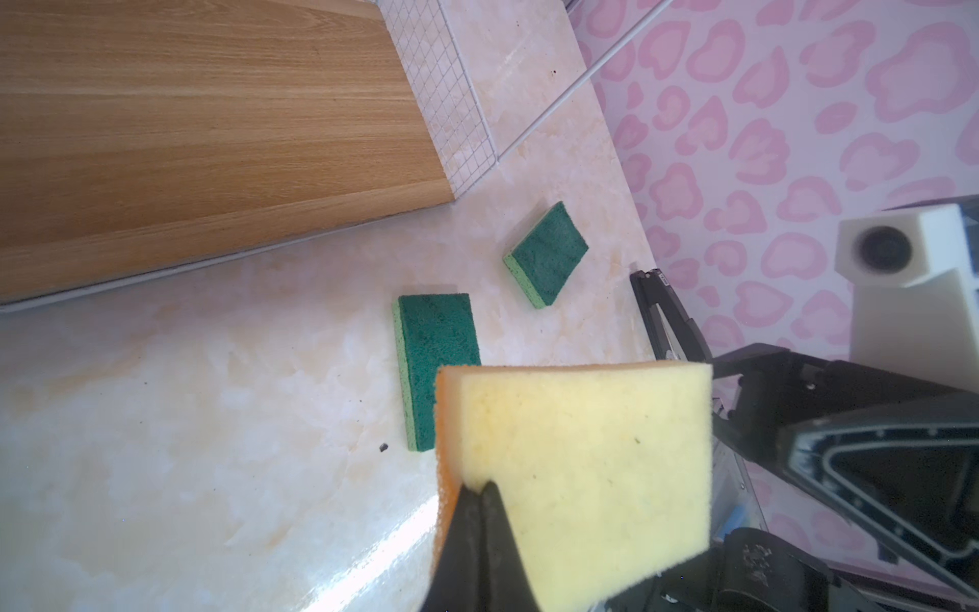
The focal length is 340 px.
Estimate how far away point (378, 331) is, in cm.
27.8
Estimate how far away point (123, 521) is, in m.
0.179
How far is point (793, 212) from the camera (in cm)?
48.8
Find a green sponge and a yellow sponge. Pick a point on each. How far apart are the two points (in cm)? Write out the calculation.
Green sponge: at (542, 262), depth ~ 38.1 cm
Yellow sponge: at (589, 440), depth ~ 10.5 cm
Gap across the image ~ 9.2 cm
Depth gap = 38.1 - 10.5 = 27.6 cm
Straight-line distance = sqrt(gap across the image**2 + depth gap**2) = sqrt(9.2**2 + 27.6**2) = 29.1 cm
